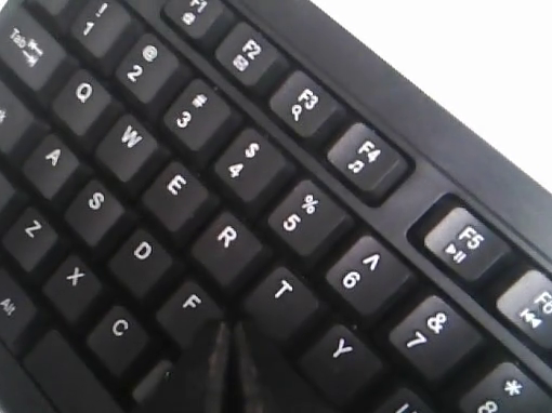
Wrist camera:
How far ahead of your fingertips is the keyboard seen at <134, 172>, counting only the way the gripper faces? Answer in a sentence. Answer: Measured along the approach axis, the fingertips are short of the keyboard seen at <134, 172> by 3.9 centimeters.
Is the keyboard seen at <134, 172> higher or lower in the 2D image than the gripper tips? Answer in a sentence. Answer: In the 2D image, the keyboard seen at <134, 172> appears higher than the gripper tips.
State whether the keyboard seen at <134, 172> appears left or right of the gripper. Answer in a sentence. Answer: Aligning the TCP with the keyboard seen at <134, 172> requires a shift to the left.
